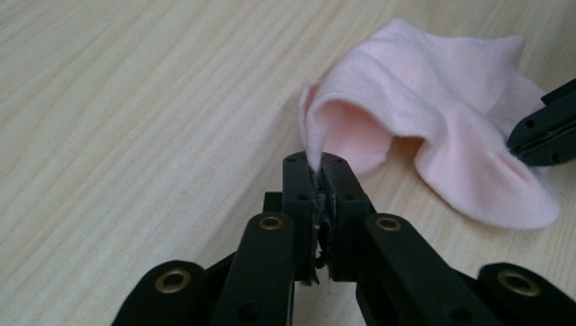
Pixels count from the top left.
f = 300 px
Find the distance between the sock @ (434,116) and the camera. 10.9 centimeters
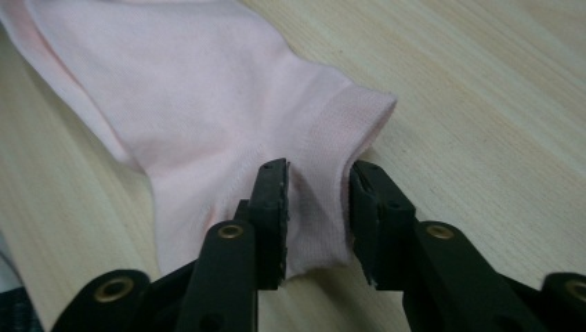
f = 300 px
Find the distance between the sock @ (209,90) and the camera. 11.9 centimeters
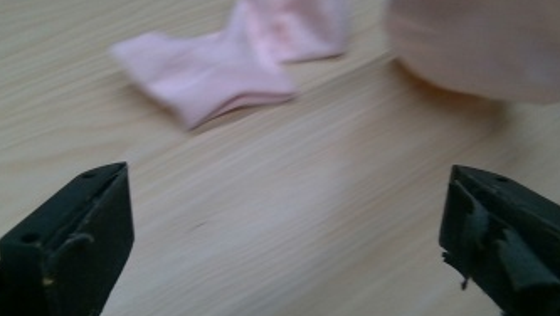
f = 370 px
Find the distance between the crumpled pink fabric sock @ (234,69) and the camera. 18.6 centimeters
